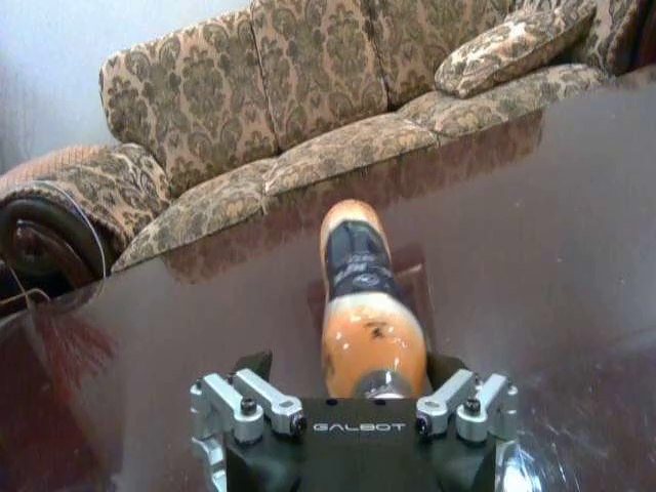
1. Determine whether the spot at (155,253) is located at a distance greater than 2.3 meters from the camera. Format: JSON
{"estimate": false}
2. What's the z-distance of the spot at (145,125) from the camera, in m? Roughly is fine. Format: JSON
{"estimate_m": 1.5}
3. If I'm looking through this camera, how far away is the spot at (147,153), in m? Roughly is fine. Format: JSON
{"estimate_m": 1.6}
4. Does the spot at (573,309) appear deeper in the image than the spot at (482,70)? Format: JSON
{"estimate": false}
